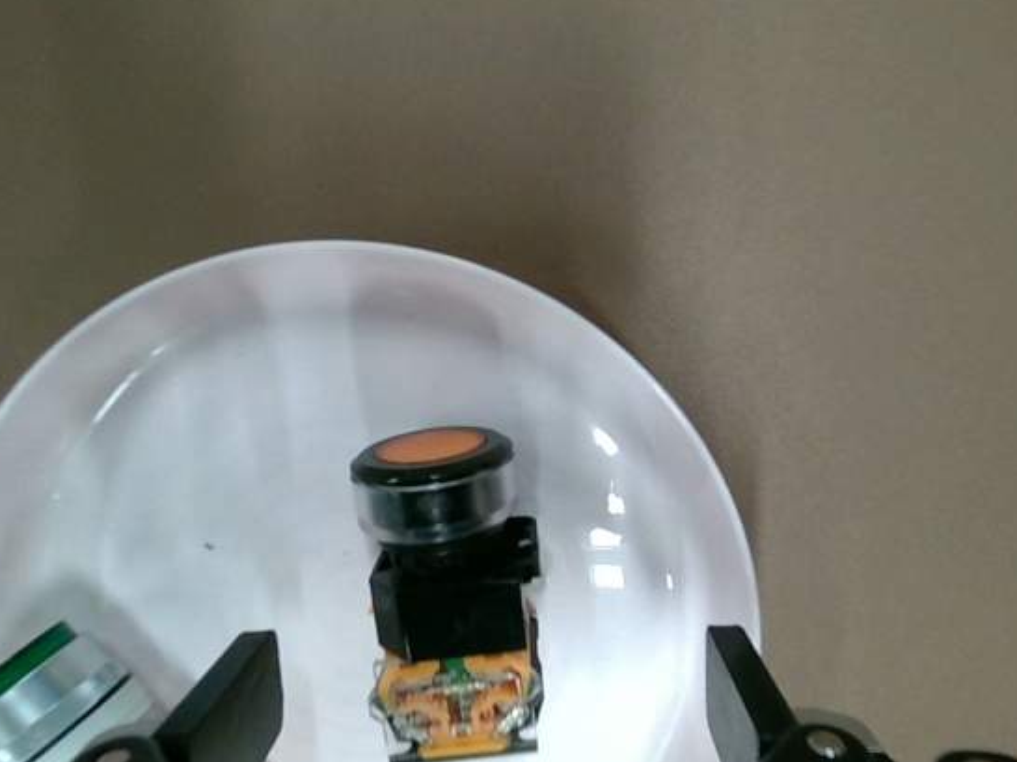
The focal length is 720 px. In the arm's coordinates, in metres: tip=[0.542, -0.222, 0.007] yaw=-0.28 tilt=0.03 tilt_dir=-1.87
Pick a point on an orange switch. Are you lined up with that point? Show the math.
Orange switch: pixel (442, 571)
Where the gripper would land: (493, 639)
Offset right in the picture ≈ -0.009 m
Offset up in the picture ≈ 0.021 m
Picture right, in the arm's axes = (cos(yaw), sin(yaw)) = (cos(-0.28), sin(-0.28)) = (0.961, -0.276)
Picture up, in the arm's axes = (-sin(yaw), cos(yaw)) = (0.276, 0.961)
Move = offset right × picture right + offset up × picture up = -0.009 × (0.961, -0.276) + 0.021 × (0.276, 0.961) = (-0.003, 0.023) m
Goal = tip + move = (0.542, -0.222) + (-0.003, 0.023) = (0.539, -0.199) m
Length of the move = √((-0.003)² + 0.023²) = 0.023 m
Lined up (within 0.02 m)? 0.023 ≥ 0.02, so no
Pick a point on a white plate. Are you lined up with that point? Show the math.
White plate: pixel (220, 394)
Where the gripper would land: (493, 639)
Offset right in the picture ≈ -0.063 m
Offset up in the picture ≈ 0.056 m
Picture right, in the arm's axes = (cos(yaw), sin(yaw)) = (cos(-0.28), sin(-0.28)) = (0.961, -0.276)
Picture up, in the arm's axes = (-sin(yaw), cos(yaw)) = (0.276, 0.961)
Move = offset right × picture right + offset up × picture up = -0.063 × (0.961, -0.276) + 0.056 × (0.276, 0.961) = (-0.045, 0.071) m
Goal = tip + move = (0.542, -0.222) + (-0.045, 0.071) = (0.497, -0.151) m
Length of the move = √((-0.045)² + 0.071²) = 0.084 m
Lined up (within 0.02 m)? 0.084 ≥ 0.02, so no
